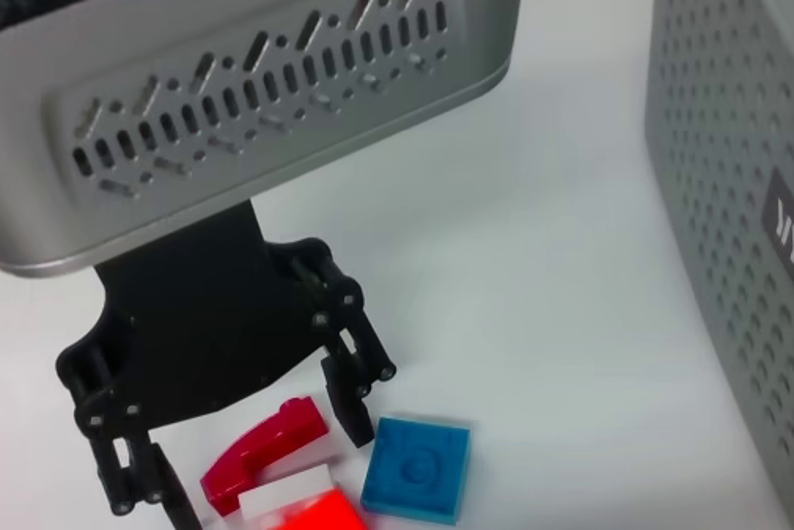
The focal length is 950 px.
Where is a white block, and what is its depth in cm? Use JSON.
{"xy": [269, 504], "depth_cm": 31.4}
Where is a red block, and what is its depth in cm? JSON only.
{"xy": [296, 425], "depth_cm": 32.8}
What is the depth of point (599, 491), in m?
0.31
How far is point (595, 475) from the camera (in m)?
0.32
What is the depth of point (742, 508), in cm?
30.2
